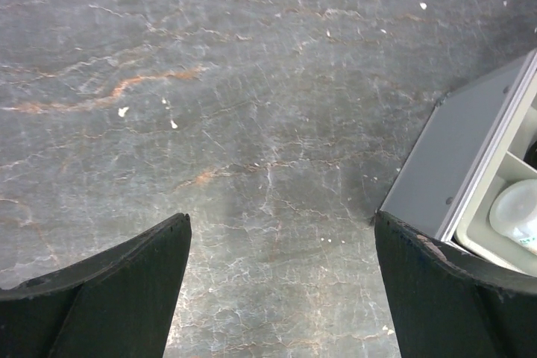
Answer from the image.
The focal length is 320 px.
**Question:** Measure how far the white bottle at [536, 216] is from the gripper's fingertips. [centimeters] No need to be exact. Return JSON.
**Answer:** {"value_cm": 18}

